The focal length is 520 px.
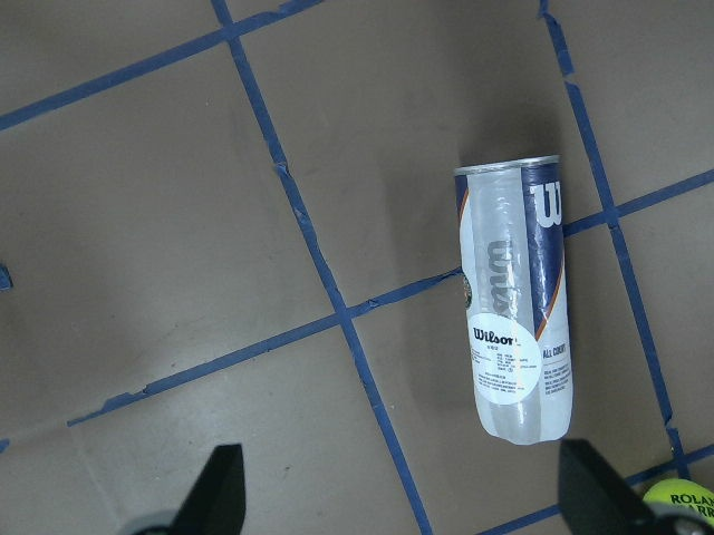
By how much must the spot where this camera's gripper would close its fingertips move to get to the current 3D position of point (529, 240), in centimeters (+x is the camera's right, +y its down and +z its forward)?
(10.4, -7.7, 19.9)

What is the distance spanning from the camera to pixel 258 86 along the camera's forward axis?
0.399m

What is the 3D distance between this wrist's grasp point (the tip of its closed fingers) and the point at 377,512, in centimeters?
33.9

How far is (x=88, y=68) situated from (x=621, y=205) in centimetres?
43.7

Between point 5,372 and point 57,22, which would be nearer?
point 57,22

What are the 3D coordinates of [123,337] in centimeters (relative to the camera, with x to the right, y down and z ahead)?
(-19.8, 6.0, 42.4)

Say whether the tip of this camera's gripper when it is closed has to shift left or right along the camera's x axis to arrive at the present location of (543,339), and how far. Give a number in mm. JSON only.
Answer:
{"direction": "right", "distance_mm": 117}

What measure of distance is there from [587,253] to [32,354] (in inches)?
18.41

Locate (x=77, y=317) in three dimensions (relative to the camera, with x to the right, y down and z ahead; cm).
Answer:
(-23.3, 4.3, 41.9)

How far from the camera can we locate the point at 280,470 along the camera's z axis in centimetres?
44.8

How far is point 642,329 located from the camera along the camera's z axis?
445 millimetres

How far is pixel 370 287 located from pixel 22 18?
1.098 feet

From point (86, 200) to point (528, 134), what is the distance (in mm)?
355

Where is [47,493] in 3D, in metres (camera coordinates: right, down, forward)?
(-0.273, 0.198, 0.441)

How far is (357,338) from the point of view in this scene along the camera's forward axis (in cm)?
43.4

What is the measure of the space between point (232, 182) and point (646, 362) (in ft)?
1.261

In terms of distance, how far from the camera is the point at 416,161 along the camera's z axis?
0.414 m

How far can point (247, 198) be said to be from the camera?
412 mm

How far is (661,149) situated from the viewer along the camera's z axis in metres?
0.422

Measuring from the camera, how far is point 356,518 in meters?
0.458

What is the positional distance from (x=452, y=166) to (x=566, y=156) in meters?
0.094

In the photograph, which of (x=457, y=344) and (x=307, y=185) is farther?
(x=457, y=344)

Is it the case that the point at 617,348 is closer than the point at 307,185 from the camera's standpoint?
No

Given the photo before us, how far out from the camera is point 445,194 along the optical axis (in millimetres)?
420

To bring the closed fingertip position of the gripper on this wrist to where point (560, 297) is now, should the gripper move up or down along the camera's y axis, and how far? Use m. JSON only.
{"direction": "up", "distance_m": 0.036}
